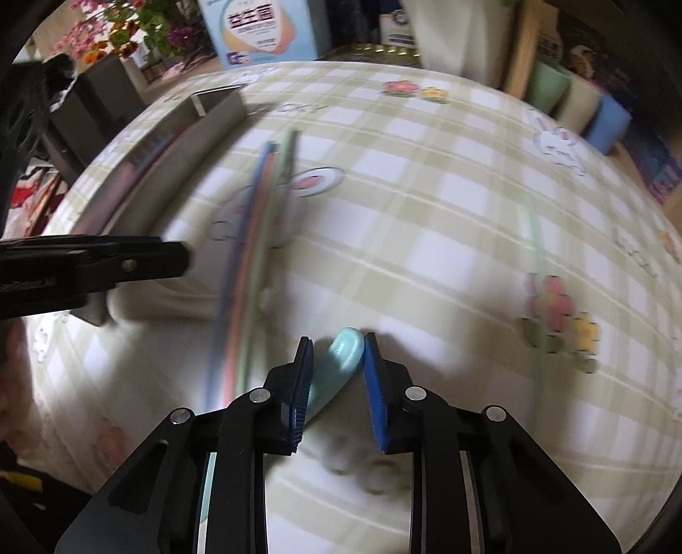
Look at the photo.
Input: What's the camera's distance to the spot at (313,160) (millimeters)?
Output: It's roughly 194 mm from the lens.
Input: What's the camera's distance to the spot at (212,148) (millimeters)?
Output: It's roughly 220 mm from the lens.
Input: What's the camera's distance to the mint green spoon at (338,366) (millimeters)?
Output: It's roughly 116 mm from the lens.
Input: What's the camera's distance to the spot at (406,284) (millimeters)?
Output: It's roughly 142 mm from the lens.
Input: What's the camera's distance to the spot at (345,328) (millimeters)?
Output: It's roughly 125 mm from the lens.
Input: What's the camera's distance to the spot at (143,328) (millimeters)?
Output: It's roughly 147 mm from the lens.
